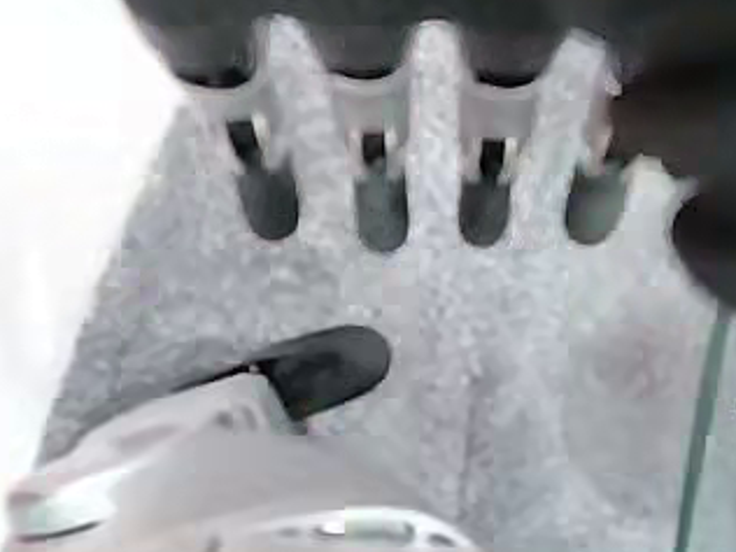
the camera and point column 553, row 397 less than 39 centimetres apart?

No

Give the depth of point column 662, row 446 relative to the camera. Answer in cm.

65.7

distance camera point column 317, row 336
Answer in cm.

65.0

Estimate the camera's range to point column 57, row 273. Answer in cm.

67.4

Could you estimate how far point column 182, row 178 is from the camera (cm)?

68.6

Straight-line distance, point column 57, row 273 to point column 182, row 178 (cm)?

13.8

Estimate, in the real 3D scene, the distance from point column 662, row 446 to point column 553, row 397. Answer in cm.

11.8

